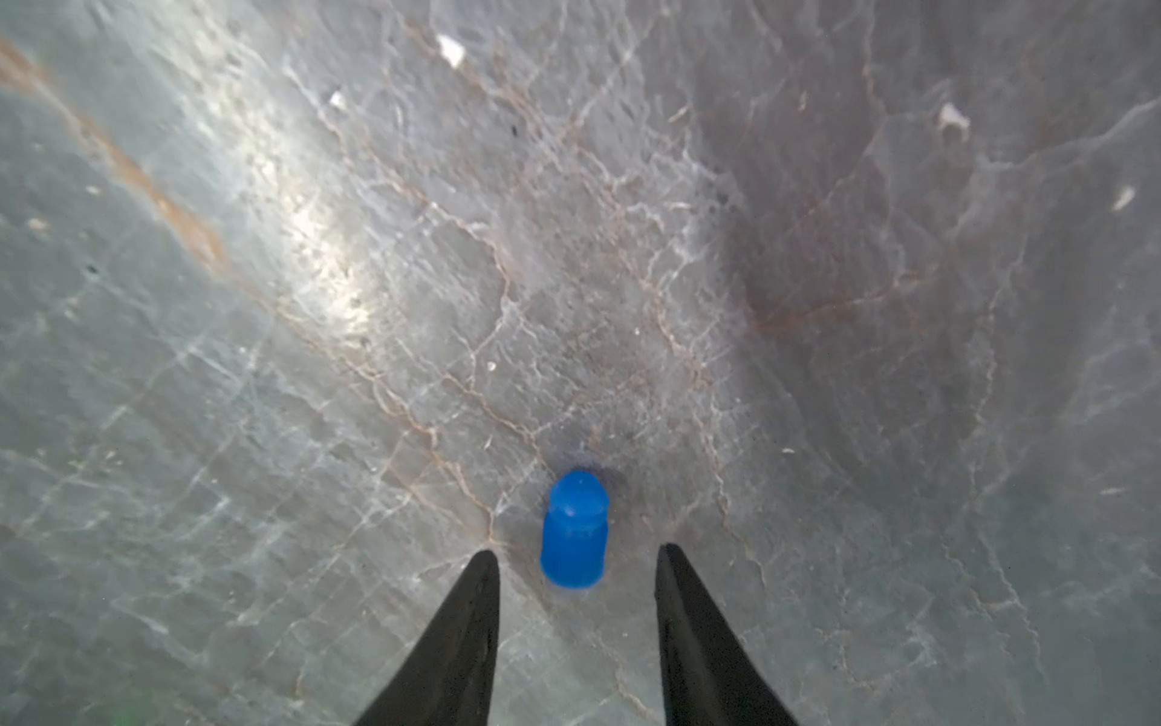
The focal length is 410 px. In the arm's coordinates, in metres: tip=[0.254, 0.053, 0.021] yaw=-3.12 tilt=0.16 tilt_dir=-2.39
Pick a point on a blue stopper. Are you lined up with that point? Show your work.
Blue stopper: pixel (570, 550)
Where the gripper would land: (574, 583)
Gap right in the picture: about -0.002 m
Gap up in the picture: about 0.009 m
Picture right, in the arm's axes = (cos(yaw), sin(yaw)) = (cos(-3.12), sin(-3.12)) = (-1.000, -0.022)
Picture up, in the arm's axes = (-sin(yaw), cos(yaw)) = (0.022, -1.000)
Move = gap right * picture right + gap up * picture up = -0.002 * (-1.000, -0.022) + 0.009 * (0.022, -1.000) = (0.002, -0.009) m
Goal = tip + move = (0.254, 0.053) + (0.002, -0.009) = (0.256, 0.044) m
Length of the move = sqrt(0.002^2 + (-0.009)^2) = 0.009 m
Lined up (within 0.02 m)? 0.009 < 0.02, so yes
